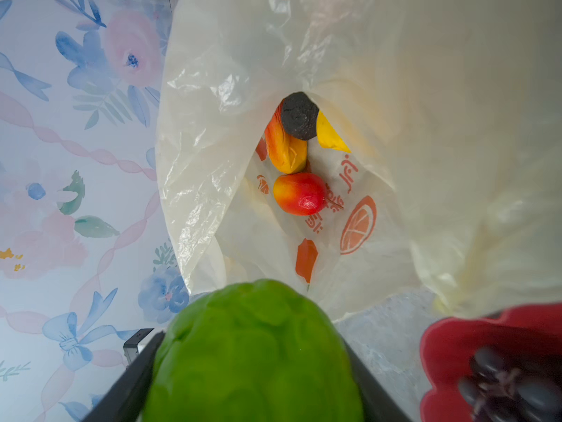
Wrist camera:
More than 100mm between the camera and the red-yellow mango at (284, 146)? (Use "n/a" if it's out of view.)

Yep.

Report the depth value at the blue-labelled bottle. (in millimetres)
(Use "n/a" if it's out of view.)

n/a

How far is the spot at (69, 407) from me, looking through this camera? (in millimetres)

Around 481mm.

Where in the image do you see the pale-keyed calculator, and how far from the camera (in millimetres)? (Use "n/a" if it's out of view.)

n/a

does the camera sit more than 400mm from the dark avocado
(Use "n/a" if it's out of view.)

Nope.

